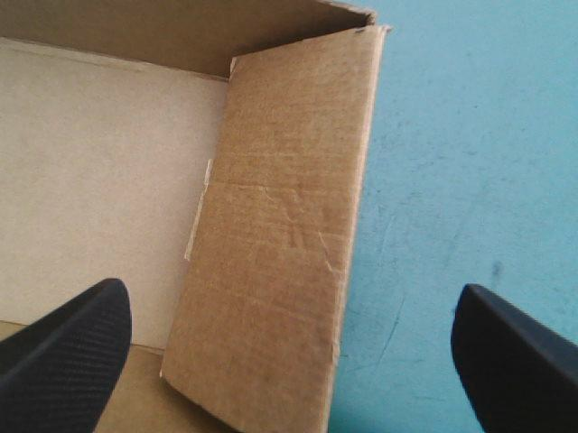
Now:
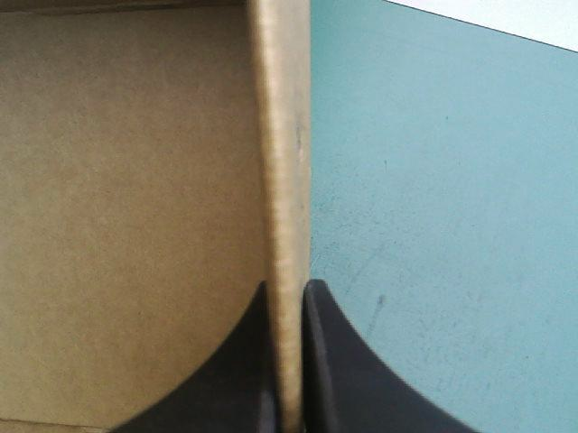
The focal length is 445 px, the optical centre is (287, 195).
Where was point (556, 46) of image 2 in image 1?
out of view
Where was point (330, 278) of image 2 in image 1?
[416, 249]
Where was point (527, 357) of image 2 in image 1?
out of view
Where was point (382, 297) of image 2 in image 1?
[498, 265]
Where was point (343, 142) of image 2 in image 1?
[399, 29]
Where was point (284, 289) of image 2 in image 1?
moved
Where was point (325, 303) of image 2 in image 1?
on the gripper
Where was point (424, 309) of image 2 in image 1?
[558, 273]
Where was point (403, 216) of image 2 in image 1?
[508, 138]
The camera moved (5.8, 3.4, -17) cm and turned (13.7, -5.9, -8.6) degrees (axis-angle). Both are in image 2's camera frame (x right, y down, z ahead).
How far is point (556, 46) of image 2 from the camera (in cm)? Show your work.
Match in image 1: out of view, so can't triangulate
Estimated depth ~ 52.3 cm
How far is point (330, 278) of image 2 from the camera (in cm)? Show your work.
Match in image 1: (416, 249)
Lens distortion: small
Corrected for the turn = (416, 249) rotated by (-13.7, 5.9, 8.6) degrees = (459, 391)
Parallax in x = 459 - 330 = 129 px
Pixels from centre = 459 - 287 = 172 px
Depth = (focal length * move right - pixels from centre * move ahead) / parallax = (445 * 5.8 - 172 * (-17)) / 129 = (2581 - (-2924)) / 129 = 5505 / 129 = 42.7 cm
